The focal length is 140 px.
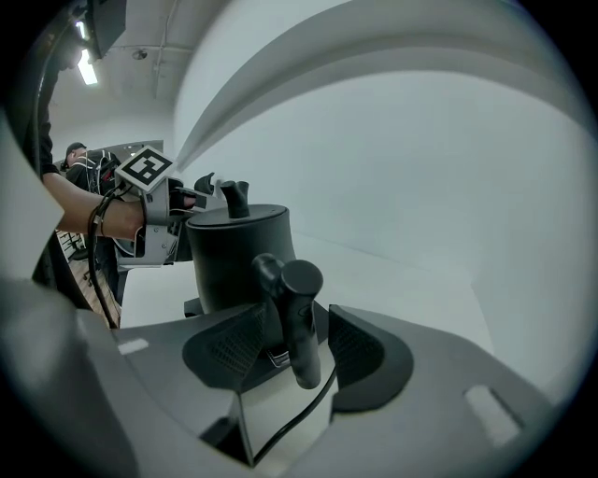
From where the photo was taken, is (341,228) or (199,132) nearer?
(341,228)

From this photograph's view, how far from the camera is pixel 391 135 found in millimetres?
283

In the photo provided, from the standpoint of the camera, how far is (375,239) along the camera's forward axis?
407 mm

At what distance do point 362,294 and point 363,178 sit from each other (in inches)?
12.40

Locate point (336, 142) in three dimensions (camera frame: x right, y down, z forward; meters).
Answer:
(0.121, -0.299, 0.385)

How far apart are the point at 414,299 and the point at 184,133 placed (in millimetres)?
1933

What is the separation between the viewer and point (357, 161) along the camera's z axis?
0.369m

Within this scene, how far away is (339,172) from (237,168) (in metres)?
0.654

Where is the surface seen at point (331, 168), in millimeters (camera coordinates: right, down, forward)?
(107, -225, 427)

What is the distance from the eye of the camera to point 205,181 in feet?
2.869

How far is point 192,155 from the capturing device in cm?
137.8

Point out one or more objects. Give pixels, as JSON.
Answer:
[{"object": "dark cord", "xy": [303, 414]}]

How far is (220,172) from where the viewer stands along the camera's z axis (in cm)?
94.3

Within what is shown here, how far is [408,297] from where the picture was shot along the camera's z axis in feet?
0.815

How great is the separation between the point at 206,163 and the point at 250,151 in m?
0.799

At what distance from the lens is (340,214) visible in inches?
18.06

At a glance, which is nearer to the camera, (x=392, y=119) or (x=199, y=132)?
(x=392, y=119)

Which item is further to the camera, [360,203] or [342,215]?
[342,215]
